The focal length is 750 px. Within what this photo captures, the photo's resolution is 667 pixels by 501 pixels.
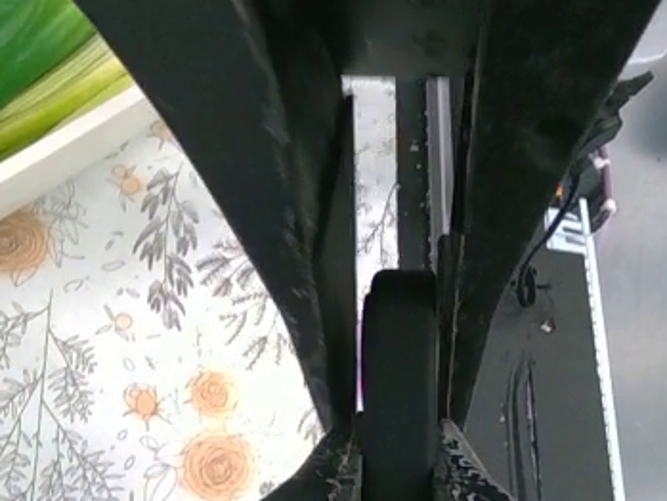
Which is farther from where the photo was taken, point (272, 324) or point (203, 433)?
point (272, 324)

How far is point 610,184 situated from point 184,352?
0.376m

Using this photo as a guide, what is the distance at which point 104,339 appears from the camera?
0.422 m

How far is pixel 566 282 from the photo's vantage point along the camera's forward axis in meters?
0.540

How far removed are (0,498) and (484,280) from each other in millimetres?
330

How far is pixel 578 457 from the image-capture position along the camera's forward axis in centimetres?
47.4

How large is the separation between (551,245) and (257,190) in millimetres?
470

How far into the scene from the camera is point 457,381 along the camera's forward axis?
0.139m

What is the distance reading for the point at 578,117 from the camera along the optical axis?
0.327 ft

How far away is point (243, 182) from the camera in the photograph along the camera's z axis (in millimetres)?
116

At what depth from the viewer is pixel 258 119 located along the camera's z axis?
106 millimetres

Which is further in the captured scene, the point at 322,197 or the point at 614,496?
the point at 614,496

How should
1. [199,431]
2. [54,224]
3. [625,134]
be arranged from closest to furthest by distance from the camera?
[199,431]
[54,224]
[625,134]

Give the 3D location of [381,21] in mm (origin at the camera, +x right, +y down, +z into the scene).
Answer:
(9, -39, 134)

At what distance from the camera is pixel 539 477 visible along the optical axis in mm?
460

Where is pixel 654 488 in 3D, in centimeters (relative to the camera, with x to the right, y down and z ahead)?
(22.2, 16.4, 48.3)

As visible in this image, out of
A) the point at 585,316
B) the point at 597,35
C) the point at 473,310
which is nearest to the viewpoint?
the point at 597,35

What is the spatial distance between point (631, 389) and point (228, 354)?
11.43 inches

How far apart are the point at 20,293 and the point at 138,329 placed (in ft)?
0.210

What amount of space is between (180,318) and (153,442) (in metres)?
0.075

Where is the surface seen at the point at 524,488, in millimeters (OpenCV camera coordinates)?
(122, 151, 453)

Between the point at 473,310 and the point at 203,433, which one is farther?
the point at 203,433

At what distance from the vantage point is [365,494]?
11.3cm
